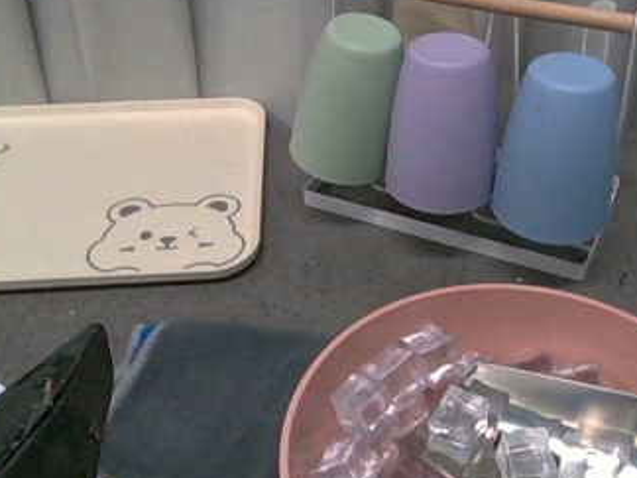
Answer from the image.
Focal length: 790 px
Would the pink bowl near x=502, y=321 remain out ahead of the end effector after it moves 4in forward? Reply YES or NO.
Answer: YES
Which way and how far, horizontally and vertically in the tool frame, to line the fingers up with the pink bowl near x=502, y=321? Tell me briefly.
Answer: Move 67mm right and 198mm down.
